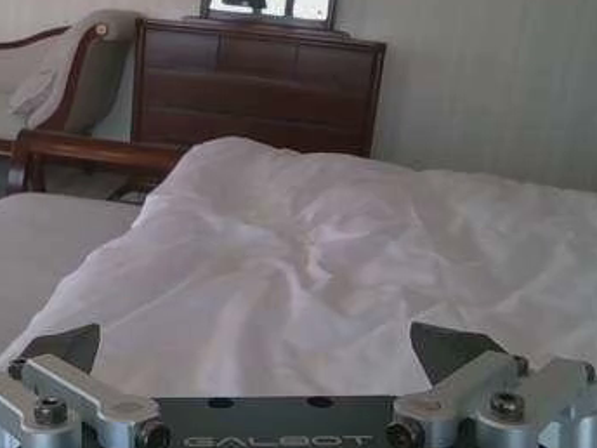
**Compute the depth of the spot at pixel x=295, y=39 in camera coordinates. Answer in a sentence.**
The range from the camera to the spot at pixel x=295, y=39 is 307.3 centimetres.

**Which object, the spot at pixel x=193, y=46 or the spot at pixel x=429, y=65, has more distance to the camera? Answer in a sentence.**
Of the spot at pixel x=193, y=46 and the spot at pixel x=429, y=65, the one sitting further away is the spot at pixel x=429, y=65.

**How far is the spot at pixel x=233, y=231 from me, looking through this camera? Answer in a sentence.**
The camera sees the spot at pixel x=233, y=231 at a depth of 104.0 centimetres.

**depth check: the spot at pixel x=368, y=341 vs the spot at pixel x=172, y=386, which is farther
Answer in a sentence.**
Between the spot at pixel x=368, y=341 and the spot at pixel x=172, y=386, the more distant from the lens is the spot at pixel x=368, y=341.

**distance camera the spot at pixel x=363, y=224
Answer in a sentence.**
Along the camera's viewing axis, the spot at pixel x=363, y=224 is 116.4 centimetres out.

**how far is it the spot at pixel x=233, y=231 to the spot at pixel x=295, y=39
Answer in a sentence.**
distance from the spot at pixel x=233, y=231 to the spot at pixel x=295, y=39 is roughly 220.4 centimetres

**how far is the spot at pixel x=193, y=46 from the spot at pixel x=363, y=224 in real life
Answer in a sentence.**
The real-world distance between the spot at pixel x=363, y=224 and the spot at pixel x=193, y=46 is approximately 217.5 centimetres.

